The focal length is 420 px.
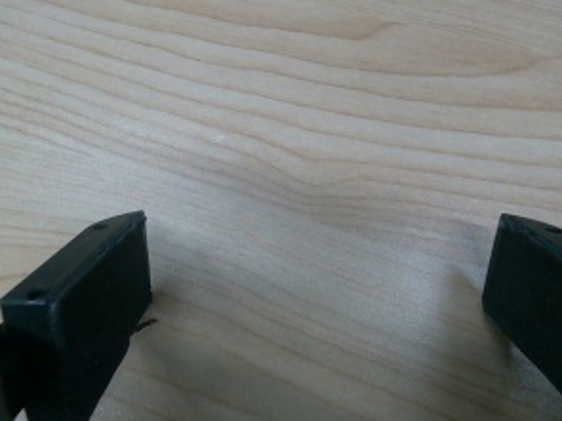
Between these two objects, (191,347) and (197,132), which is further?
(197,132)

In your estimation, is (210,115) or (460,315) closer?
(460,315)

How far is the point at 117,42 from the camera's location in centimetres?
14.4

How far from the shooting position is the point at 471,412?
0.294 ft

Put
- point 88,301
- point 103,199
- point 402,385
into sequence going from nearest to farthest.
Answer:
point 88,301 < point 402,385 < point 103,199

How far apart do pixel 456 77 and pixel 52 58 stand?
0.447 ft

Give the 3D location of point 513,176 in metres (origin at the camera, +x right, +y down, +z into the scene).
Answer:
(0.066, -0.010, 0.119)

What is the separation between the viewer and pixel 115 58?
0.140m

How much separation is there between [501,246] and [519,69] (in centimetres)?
8.4

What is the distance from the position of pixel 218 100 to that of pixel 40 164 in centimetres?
5.6

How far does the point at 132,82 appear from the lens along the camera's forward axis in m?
0.135

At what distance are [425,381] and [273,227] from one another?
0.169 ft

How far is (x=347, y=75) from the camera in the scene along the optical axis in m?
0.137

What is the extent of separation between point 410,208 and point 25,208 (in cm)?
10.6

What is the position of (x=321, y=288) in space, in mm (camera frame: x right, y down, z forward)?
(10, 19, 103)

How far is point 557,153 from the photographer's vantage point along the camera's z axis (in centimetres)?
12.3

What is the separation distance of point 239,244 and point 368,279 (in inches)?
1.34

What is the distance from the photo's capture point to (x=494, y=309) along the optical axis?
0.097 meters

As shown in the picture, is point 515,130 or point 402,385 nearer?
point 402,385

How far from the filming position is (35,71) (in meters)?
0.138

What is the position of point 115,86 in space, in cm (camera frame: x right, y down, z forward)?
(-5.4, -4.0, 13.4)

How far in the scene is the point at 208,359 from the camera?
0.094 m

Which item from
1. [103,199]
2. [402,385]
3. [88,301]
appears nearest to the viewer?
[88,301]
